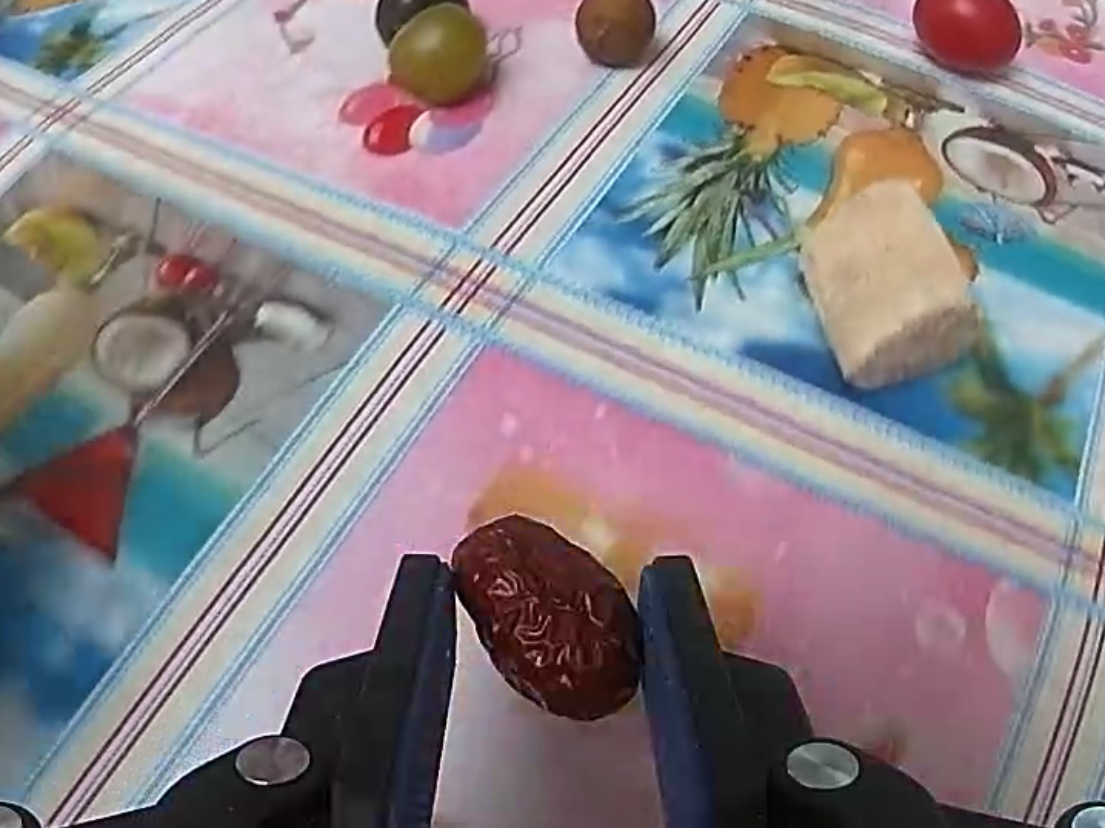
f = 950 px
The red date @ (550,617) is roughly 20 millimetres across.
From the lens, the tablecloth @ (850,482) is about 172 millimetres away.
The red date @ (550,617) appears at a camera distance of 115 millimetres.
